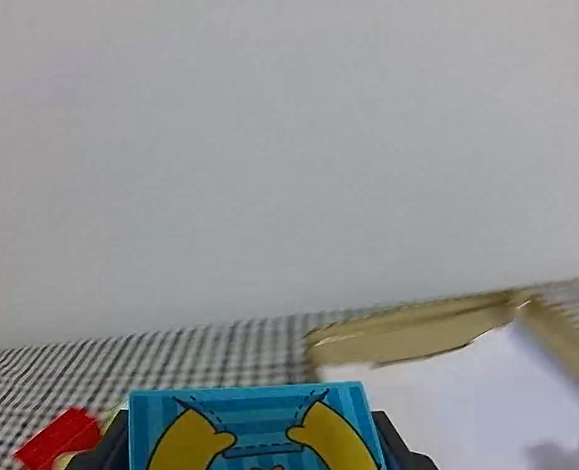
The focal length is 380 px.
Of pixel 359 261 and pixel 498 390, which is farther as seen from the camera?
pixel 359 261

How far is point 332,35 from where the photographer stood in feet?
1.160

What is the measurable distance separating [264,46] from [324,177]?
15.1 centimetres

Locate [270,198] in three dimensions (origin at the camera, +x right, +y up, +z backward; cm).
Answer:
(-2.0, 3.9, -40.7)

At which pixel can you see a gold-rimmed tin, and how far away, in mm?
(406, 323), 382 mm

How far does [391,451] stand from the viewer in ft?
0.273

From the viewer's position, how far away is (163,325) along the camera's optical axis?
0.447 metres

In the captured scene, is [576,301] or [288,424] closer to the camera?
[288,424]

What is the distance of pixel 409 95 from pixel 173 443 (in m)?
0.393

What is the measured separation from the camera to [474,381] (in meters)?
0.306

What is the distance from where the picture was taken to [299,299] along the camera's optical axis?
446 mm

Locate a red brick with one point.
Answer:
(55, 441)

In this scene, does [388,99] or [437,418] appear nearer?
[437,418]

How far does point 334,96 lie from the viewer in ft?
1.231

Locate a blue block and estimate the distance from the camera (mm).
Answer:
[254, 465], 75 mm

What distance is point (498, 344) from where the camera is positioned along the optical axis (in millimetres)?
348

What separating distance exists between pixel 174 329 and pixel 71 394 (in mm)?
152

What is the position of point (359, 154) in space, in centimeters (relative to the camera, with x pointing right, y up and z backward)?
(7.4, 8.7, -39.7)

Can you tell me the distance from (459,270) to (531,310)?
4.18 inches

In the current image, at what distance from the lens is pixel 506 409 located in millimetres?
267
